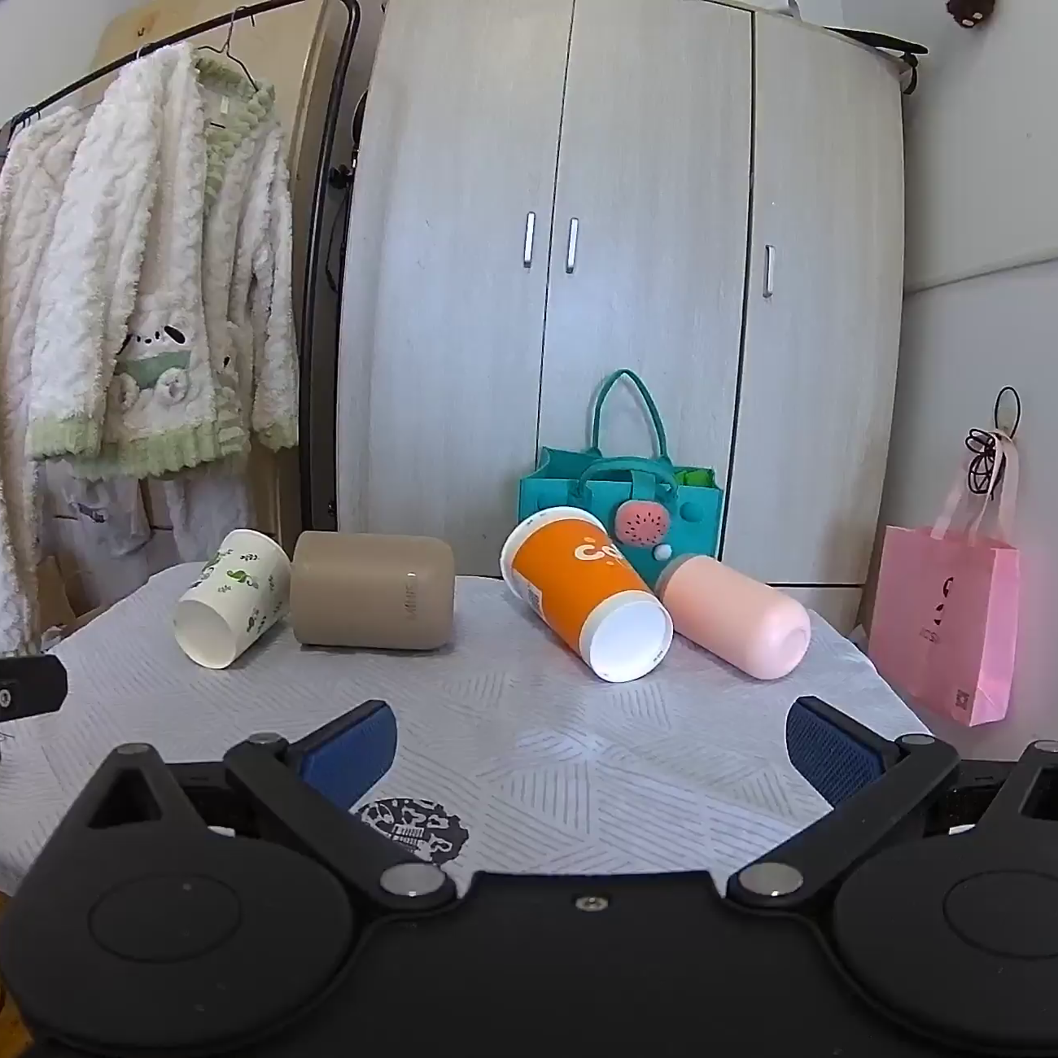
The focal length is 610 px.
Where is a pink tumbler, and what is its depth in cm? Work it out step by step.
Pixel: (746, 622)
Edge pixels: (711, 651), (752, 580)
Size in the image = √((752 − 711)² + (651 − 580)²) = 82 px
True size ≈ 5.7 cm
Distance = focal length × true size ÷ size in the image = 610 × 5.7 ÷ 82 = 42.4 cm
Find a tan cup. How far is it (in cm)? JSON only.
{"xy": [362, 589], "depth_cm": 35.2}
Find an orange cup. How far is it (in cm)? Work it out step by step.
Pixel: (561, 563)
Edge pixels: (547, 625), (629, 564)
Size in the image = √((629 − 547)² + (625 − 564)²) = 102 px
True size ≈ 6.9 cm
Distance = focal length × true size ÷ size in the image = 610 × 6.9 ÷ 102 = 41.3 cm
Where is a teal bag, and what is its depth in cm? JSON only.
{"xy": [624, 490], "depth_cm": 85.3}
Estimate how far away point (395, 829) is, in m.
0.23
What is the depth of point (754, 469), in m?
1.08
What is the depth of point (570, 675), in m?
0.38
